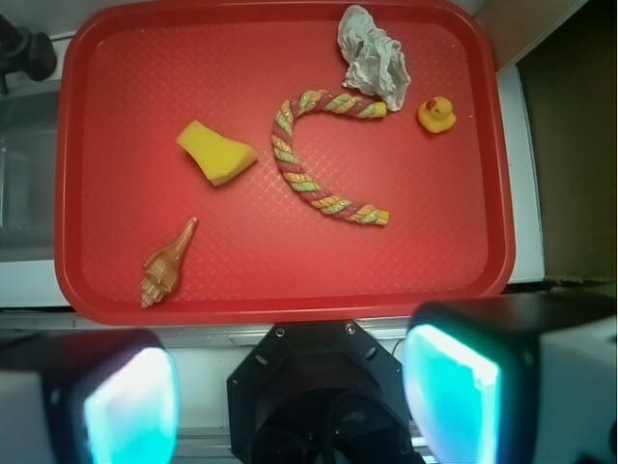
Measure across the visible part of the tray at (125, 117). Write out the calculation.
True size ≈ 41.4 cm
Edge pixels: (57, 162), (505, 162)
Size in pixels = 505 - 57 = 448 px
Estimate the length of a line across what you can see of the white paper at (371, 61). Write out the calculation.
True size ≈ 5.1 cm
Edge pixels: (357, 89), (386, 34)
Size in pixels = √((386 - 357)² + (89 - 34)²) = 62 px
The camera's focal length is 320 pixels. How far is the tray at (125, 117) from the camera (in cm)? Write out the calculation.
Distance = focal length · true size / size in pixels = 320 · 41.4 / 448 = 29.6 cm
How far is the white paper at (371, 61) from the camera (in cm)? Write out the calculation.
Distance = focal length · true size / size in pixels = 320 · 5.1 / 62 = 26.3 cm
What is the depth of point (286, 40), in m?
0.30
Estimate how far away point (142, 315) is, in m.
0.27
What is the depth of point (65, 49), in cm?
30.1
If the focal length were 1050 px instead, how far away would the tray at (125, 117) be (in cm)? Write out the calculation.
Distance = focal length · true size / size in pixels = 1050 · 41.4 / 448 = 97.0 cm
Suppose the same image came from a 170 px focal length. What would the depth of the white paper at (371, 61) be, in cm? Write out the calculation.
Distance = focal length · true size / size in pixels = 170 · 5.1 / 62 = 14.0 cm
